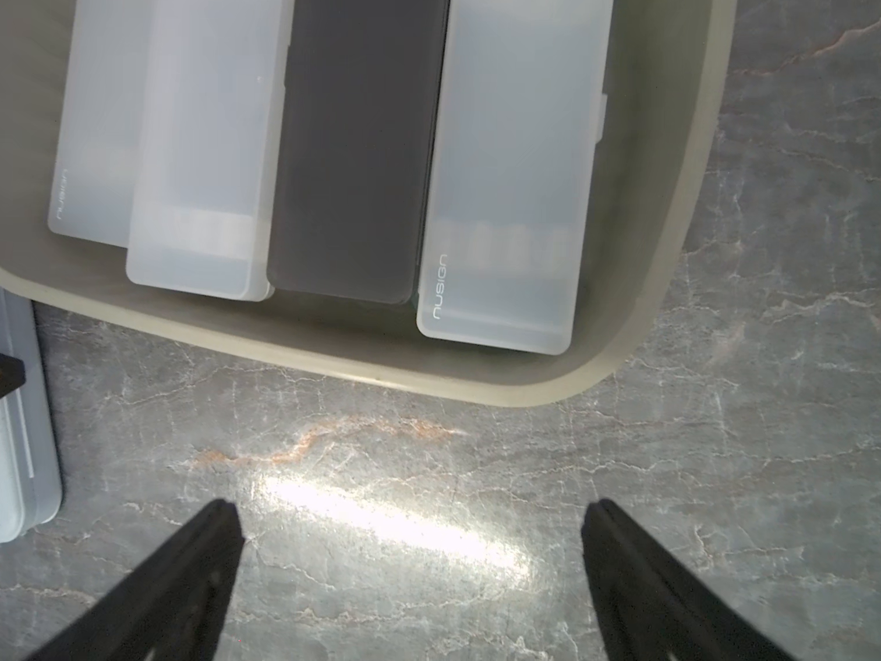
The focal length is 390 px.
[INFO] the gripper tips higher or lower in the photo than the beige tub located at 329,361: lower
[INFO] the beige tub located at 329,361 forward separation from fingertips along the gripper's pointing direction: 7.7 cm
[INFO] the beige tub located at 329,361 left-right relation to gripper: left
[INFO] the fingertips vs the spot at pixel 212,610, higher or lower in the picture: higher
